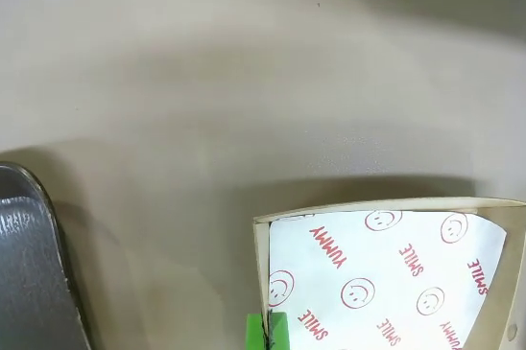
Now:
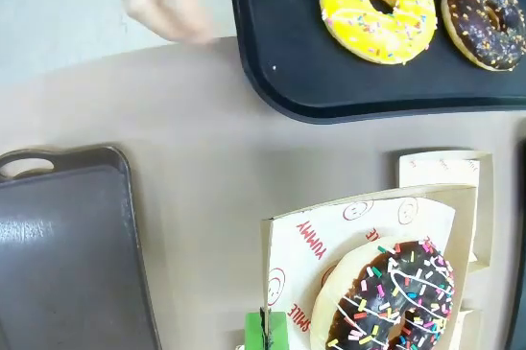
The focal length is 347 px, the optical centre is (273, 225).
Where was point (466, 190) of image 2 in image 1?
moved
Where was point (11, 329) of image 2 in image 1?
out of view
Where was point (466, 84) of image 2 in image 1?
out of view
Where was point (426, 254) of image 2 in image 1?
moved
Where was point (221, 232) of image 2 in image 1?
hidden
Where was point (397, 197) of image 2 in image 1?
moved
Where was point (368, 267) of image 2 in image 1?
moved
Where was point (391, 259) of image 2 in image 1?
moved
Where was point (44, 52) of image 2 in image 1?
out of view
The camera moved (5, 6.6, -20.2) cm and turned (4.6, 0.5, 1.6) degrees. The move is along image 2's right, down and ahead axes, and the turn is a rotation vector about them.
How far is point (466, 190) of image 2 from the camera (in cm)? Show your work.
Same point in image 1: it moved, so can't triangulate
Depth by eye ≈ 17.4 cm
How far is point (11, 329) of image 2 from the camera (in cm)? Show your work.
Same point in image 1: out of view, so can't triangulate
Depth by eye ≈ 37.6 cm
